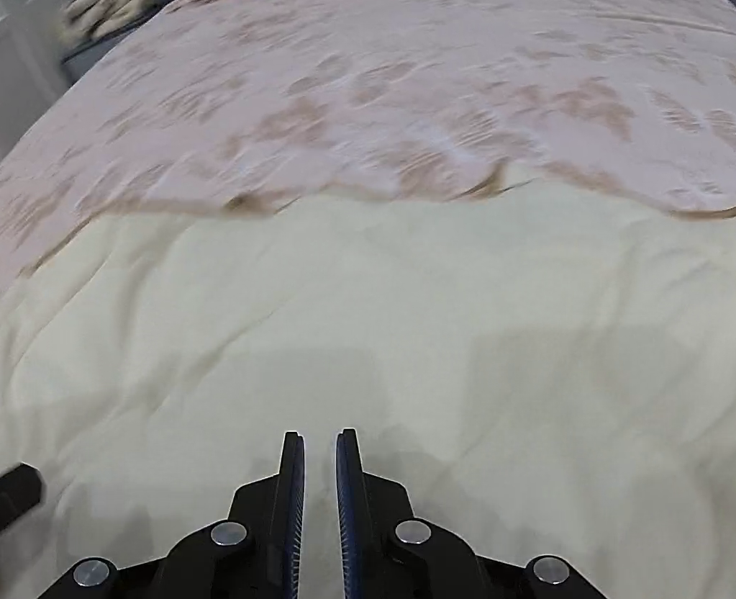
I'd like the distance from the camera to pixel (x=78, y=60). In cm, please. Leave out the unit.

133.1

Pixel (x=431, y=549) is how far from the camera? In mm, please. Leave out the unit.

63

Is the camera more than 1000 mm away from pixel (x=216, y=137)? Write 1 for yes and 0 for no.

0

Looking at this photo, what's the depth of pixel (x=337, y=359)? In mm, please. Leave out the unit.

175

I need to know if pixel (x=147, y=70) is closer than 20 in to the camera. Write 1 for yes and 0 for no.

0

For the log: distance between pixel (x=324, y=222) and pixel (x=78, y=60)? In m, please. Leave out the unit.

1.835

